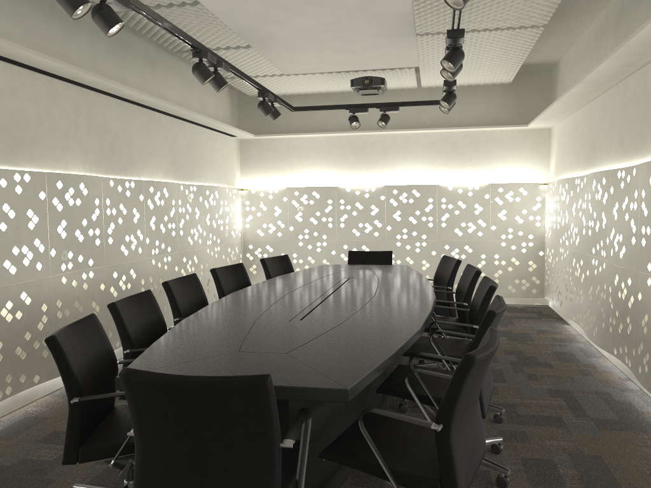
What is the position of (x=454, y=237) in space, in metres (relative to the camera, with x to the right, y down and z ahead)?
(1.49, -0.07, 6.51)

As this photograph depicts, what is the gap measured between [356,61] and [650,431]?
9.19ft

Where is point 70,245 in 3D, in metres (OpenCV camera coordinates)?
(-1.69, 0.01, 3.74)

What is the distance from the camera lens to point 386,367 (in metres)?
1.93

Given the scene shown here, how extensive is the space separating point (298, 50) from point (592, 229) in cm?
268

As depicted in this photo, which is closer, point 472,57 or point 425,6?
point 425,6

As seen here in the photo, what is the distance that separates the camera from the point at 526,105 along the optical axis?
21.1 feet

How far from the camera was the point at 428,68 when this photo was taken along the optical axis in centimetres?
543

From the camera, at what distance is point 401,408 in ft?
10.5

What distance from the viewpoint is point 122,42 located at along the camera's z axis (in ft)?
14.6

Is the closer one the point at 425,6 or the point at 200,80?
the point at 200,80

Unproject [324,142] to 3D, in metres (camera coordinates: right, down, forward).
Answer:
(-0.01, -1.24, 6.89)

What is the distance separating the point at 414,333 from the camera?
2297 millimetres

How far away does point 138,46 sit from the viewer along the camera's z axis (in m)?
4.69

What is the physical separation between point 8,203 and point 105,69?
150 centimetres

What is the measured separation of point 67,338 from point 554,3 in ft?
11.6

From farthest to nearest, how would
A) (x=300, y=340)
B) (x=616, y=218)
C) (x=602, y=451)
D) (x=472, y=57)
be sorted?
(x=472, y=57)
(x=616, y=218)
(x=602, y=451)
(x=300, y=340)

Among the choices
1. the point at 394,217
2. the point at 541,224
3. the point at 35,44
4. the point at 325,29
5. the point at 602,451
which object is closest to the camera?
the point at 602,451

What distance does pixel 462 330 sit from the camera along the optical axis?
3.63 m

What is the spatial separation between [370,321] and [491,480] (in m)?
0.84

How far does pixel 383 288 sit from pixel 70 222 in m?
2.10

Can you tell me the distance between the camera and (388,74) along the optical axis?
224 inches
